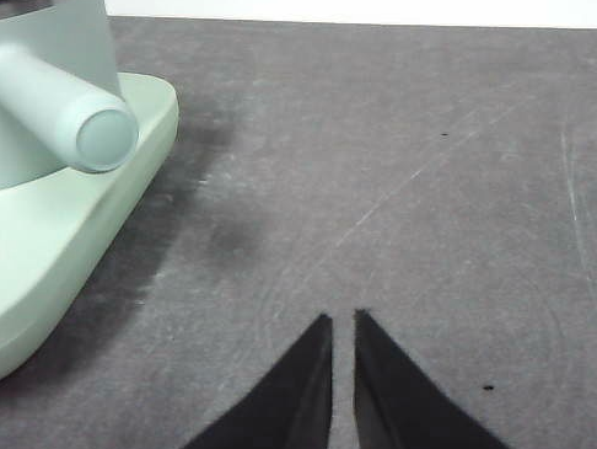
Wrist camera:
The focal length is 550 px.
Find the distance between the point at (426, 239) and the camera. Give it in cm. 33.2 centimetres
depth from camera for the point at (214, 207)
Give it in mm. 365 millimetres
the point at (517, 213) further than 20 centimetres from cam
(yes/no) yes
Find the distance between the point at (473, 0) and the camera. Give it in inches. 25.6 inches
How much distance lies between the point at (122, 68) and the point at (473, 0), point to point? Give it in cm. 41.4 centimetres
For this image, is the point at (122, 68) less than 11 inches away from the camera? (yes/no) no
